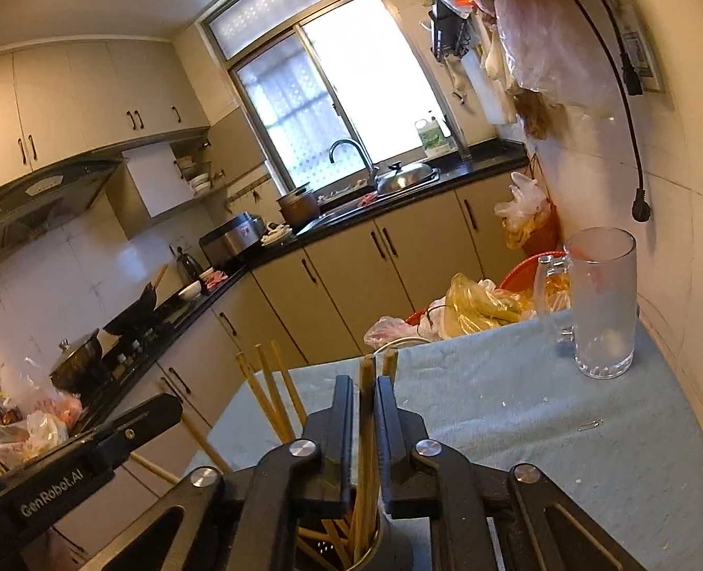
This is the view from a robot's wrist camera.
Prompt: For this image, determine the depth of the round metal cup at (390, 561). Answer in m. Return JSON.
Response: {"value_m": 0.166}

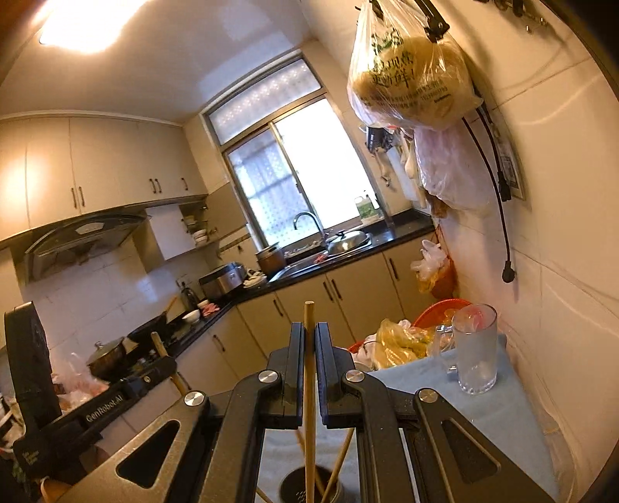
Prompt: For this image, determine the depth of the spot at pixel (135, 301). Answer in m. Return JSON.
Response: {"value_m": 1.402}

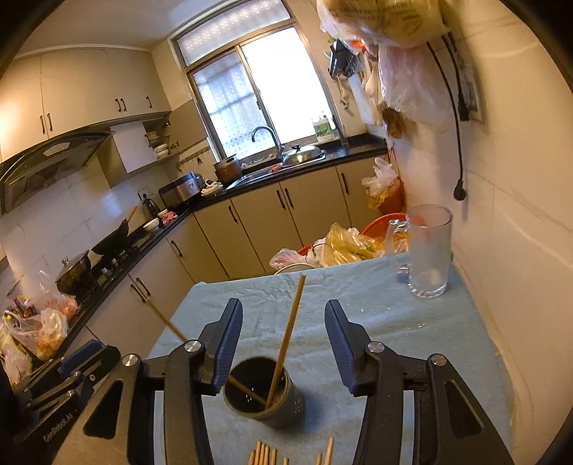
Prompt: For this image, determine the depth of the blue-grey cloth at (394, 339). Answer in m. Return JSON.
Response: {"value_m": 0.292}

